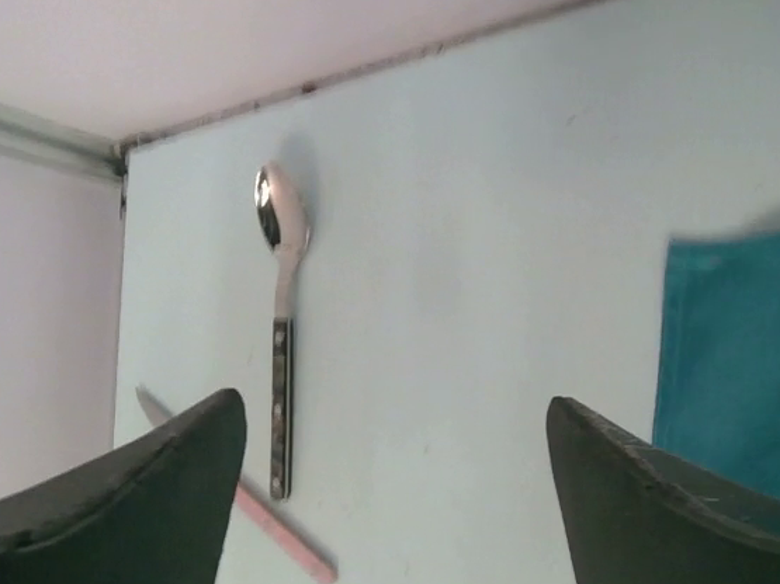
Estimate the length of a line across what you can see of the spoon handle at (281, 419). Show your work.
Physical size ≈ 11.4 cm
Opposite edges: (280, 499), (283, 318)
Apparent size = sqrt((283 - 280)^2 + (499 - 318)^2) = 181 px
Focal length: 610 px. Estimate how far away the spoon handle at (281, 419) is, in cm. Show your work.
Depth = focal length * physical size / apparent size = 610 * 11.4 / 181 = 38.4 cm
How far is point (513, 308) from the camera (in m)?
0.30
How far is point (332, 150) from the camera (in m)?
0.38
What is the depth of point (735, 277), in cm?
24.4
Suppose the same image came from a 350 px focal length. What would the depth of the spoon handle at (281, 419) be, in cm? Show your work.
Depth = focal length * physical size / apparent size = 350 * 11.4 / 181 = 22.0 cm
